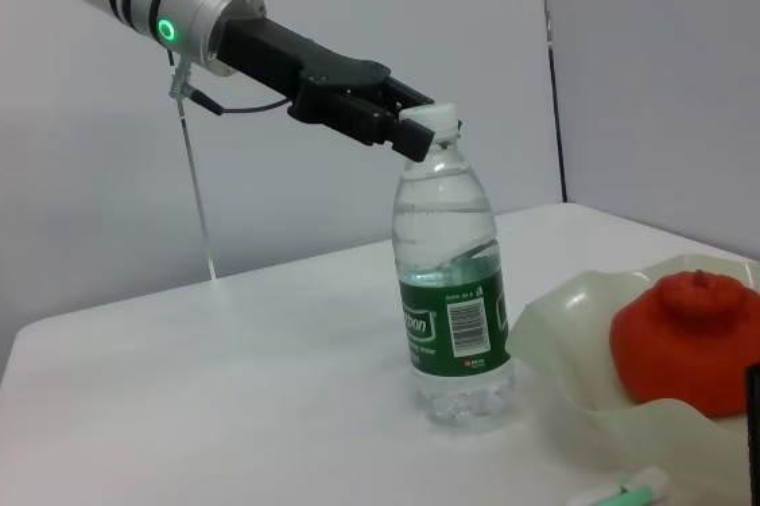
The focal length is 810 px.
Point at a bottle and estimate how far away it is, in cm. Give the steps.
Location: (453, 279)
Opposite edges: (428, 104), (468, 423)
Apparent span = √((468 − 428)² + (423 − 104)²) = 321 px
True span ≈ 18.1 cm
Depth = focal length × true span ÷ apparent span = 810 × 18.1 ÷ 321 = 45.7 cm
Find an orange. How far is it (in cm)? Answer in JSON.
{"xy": [686, 337], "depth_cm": 44.3}
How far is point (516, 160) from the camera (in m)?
0.909
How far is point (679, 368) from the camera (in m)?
0.436
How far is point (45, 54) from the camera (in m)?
0.785
